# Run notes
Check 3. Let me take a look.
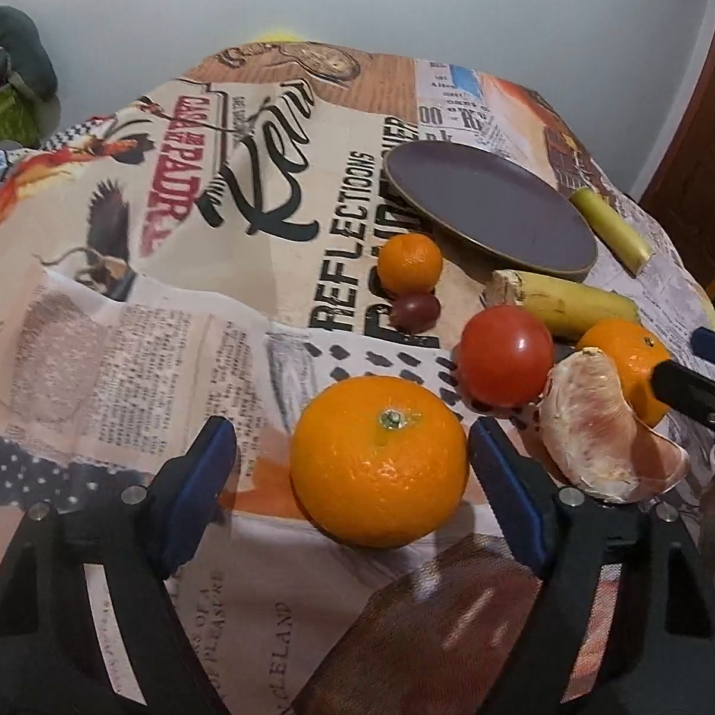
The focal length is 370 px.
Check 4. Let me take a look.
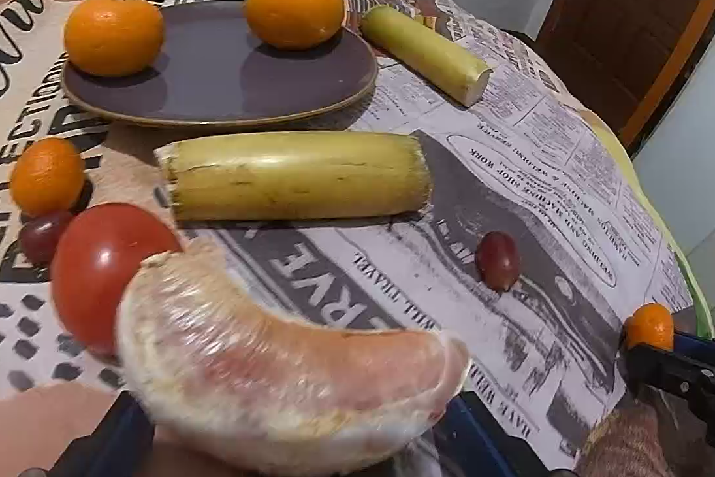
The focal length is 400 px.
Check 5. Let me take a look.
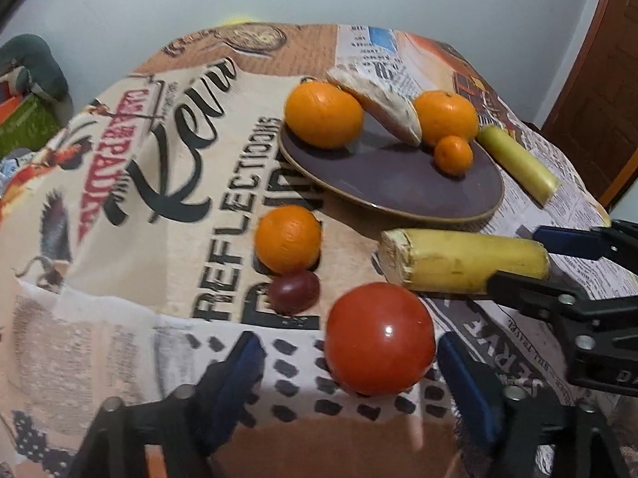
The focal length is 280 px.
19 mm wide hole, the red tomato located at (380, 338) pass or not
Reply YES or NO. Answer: NO.
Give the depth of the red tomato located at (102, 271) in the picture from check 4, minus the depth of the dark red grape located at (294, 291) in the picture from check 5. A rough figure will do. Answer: -33 mm.
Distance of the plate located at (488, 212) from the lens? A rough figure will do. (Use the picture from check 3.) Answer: About 280 mm.
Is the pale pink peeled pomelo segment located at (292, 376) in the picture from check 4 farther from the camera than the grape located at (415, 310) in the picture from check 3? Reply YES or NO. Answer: NO.
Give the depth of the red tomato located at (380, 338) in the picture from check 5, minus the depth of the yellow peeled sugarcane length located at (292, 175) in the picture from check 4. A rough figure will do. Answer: -44 mm.
